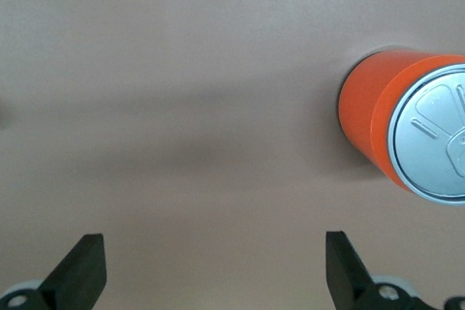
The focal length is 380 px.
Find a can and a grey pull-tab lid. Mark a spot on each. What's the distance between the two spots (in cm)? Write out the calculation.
Can: pixel (444, 123), depth: about 42.1 cm
Grey pull-tab lid: pixel (463, 124), depth: about 42.1 cm
Gap in the image plane: about 2.2 cm
Depth gap = 42.1 - 42.1 = 0.0 cm
Total distance = sqrt(gap in the image plane^2 + depth gap^2) = sqrt(2.2^2 + 0.0^2) = 2.2 cm
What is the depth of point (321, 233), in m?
0.659
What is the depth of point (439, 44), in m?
0.596
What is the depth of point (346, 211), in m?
0.651
